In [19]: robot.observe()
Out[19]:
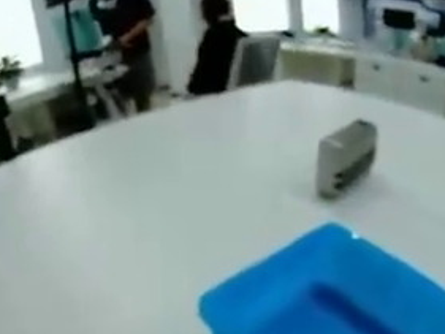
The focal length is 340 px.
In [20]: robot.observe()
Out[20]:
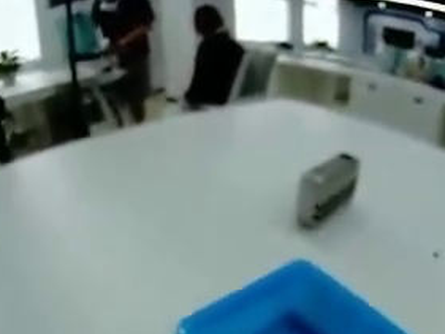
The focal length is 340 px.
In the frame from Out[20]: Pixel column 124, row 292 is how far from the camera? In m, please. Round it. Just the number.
0.3
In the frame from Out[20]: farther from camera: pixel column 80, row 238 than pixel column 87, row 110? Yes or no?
no
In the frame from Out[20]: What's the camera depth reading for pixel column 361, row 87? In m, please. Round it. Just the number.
2.4
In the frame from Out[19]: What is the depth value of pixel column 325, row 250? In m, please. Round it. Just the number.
0.2
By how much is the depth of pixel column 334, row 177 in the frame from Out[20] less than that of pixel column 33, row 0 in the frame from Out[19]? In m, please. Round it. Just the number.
2.9
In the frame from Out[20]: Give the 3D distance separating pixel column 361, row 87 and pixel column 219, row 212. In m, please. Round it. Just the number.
2.4
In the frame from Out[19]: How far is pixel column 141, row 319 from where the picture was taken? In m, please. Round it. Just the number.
0.2
